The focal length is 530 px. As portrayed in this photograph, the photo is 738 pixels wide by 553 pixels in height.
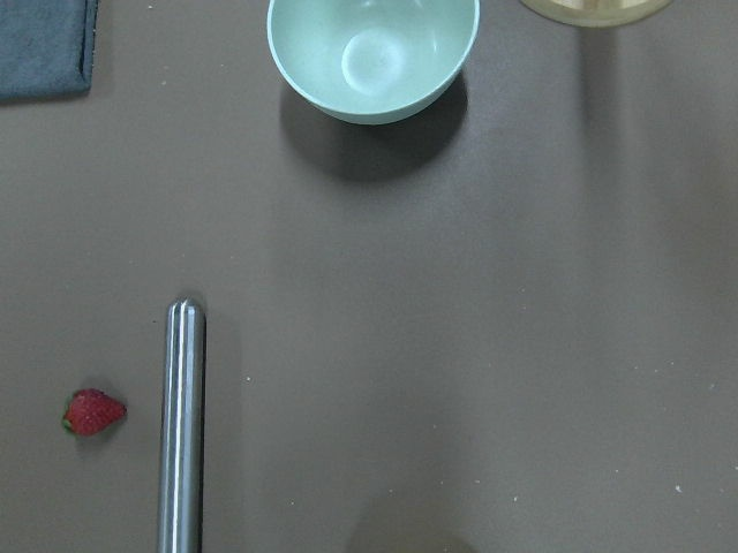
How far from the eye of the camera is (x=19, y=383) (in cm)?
38.2

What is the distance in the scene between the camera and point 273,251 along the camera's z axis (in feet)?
1.231

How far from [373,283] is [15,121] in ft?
1.026

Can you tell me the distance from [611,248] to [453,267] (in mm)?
103

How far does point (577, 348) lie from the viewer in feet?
1.118

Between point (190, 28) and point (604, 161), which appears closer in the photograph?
point (604, 161)

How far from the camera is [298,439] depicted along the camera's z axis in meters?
0.352

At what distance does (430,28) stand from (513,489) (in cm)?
31.2

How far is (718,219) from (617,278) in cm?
7.5

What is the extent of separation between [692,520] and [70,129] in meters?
0.505

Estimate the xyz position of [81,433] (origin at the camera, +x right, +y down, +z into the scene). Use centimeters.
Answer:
(-18.8, 10.4, 34.7)

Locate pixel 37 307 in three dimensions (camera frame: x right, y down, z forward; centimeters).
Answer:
(-24.4, 2.4, 39.0)

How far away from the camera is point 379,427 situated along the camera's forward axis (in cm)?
34.7

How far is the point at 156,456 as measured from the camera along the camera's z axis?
14.23 inches

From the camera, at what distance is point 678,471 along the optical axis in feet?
1.057

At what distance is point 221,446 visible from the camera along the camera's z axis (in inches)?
14.06

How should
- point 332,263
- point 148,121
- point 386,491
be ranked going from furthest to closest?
point 148,121, point 332,263, point 386,491

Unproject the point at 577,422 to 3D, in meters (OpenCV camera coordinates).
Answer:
(0.129, 0.092, 0.334)

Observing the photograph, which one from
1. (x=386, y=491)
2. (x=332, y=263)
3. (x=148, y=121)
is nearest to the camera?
(x=386, y=491)

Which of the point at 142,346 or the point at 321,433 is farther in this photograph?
the point at 142,346

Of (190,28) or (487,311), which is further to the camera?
(190,28)

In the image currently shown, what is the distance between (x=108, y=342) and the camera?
0.379 m

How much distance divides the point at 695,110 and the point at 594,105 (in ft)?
0.215
